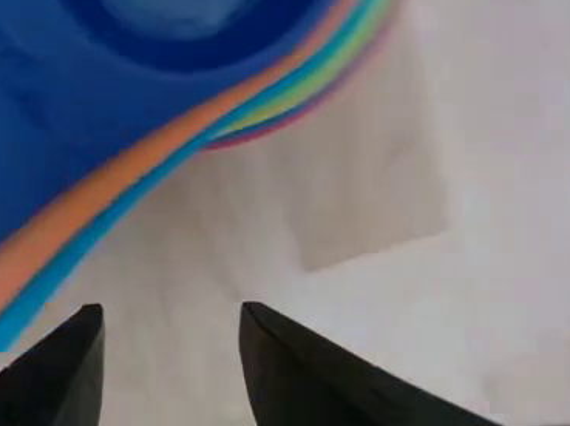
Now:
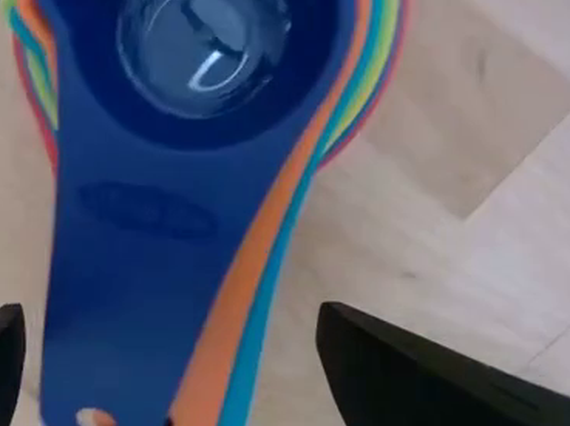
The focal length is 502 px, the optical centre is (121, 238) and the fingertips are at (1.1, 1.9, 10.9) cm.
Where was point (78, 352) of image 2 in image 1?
out of view
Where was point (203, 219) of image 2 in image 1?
[73, 121]
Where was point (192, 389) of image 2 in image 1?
out of view
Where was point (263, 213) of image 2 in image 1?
[136, 150]
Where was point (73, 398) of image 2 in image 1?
out of view
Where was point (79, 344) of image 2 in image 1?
out of view
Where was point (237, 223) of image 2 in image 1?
[106, 144]
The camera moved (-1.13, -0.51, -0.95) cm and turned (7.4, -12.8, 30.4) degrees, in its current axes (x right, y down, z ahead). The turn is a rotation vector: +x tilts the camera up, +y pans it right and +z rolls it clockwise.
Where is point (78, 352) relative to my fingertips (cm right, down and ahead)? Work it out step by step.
Match in image 1: out of view, so can't triangulate
Estimated depth ≈ 11.2 cm
Right of the camera = (x - centre x) · depth / focal length = (78 - 121) · 11.2 / 502 = -1.0 cm
Down from the camera = (y - centre y) · depth / focal length = (352 - 238) · 11.2 / 502 = 2.5 cm
From the fingertips = (right, down, depth) - fingertips = (-1.0, 2.5, 11.2) - (1.1, 1.9, 10.9) = (-2.1, 0.6, 0.3) cm
If I closed now, would that point be between the fingertips? maybe
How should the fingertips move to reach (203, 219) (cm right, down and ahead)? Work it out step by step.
Match in image 1: (73, 121)
Lens distortion: small
Corrected for the turn = (73, 121) rotated by (-7.4, 12.8, -30.4) degrees = (146, 196)
Shift in x = 146 - 203 = -57 px
Pixels from centre = 146 - 121 = 25 px
Depth = (focal length · move right - pixels from centre · move ahead) / shift = (502 · (-1.13) - 25 · (-0.95)) / (-57) = (-567.26 - (-23.75)) / (-57) = -543.51 / (-57) = 9.5 cm
Right of the camera = (x - centre x) · depth / focal length = (203 - 121) · 9.5 / 502 = 1.6 cm
Down from the camera = (y - centre y) · depth / focal length = (219 - 238) · 9.5 / 502 = -0.4 cm
From the fingertips = (right, down, depth) - fingertips = (1.6, -0.4, 9.5) - (1.1, 1.9, 10.9) = (0.5, -2.3, -1.4) cm
If I closed now, would that point be between the fingertips? no
